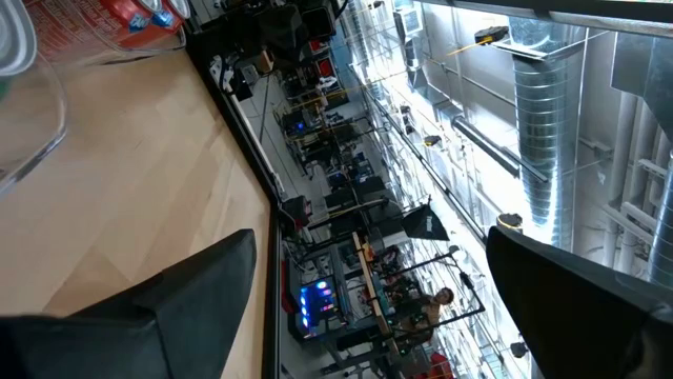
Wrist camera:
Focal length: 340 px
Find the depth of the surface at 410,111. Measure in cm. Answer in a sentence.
Along the camera's viewing axis, the surface at 410,111 is 504.4 cm out.

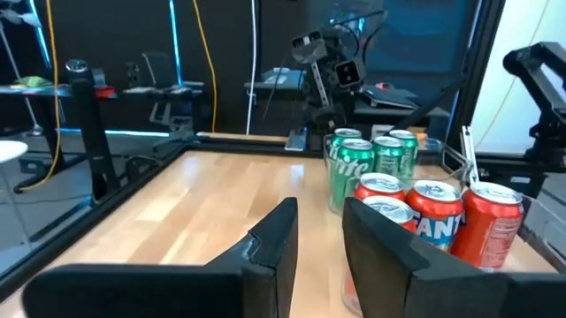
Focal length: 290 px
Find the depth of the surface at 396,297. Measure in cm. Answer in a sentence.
Along the camera's viewing axis, the surface at 396,297 is 6.2 cm out.

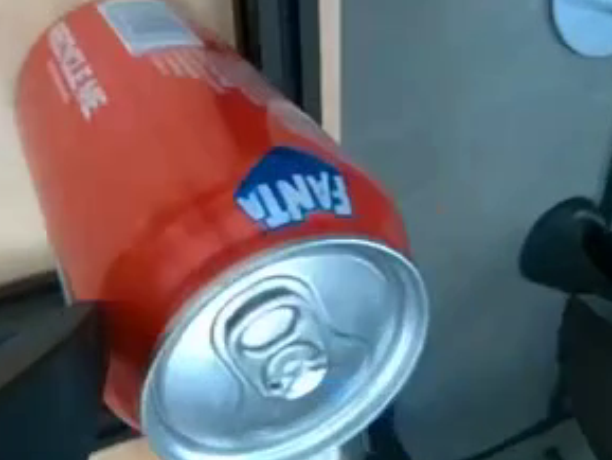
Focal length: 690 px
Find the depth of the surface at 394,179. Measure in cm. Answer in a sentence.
Along the camera's viewing axis, the surface at 394,179 is 155.4 cm out.

